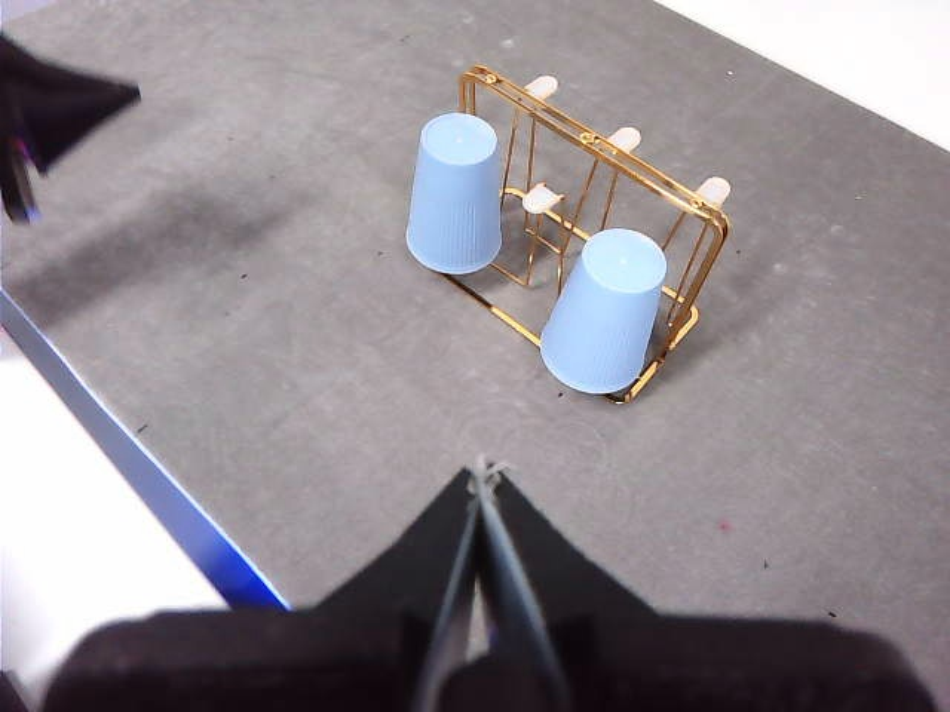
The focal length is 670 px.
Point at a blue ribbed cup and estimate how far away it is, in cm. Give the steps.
Position in the image: (453, 233)
Edges: (454, 113), (454, 273)
Span in pixels = 273 − 113 = 160 px
Physical span ≈ 12.9 cm
Depth = focal length × physical span / span in pixels = 670 × 12.9 / 160 = 54.0 cm
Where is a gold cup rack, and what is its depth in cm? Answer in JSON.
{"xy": [612, 159], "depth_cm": 48.6}
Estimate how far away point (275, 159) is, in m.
0.669
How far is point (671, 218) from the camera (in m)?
0.656
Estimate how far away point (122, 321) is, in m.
0.562
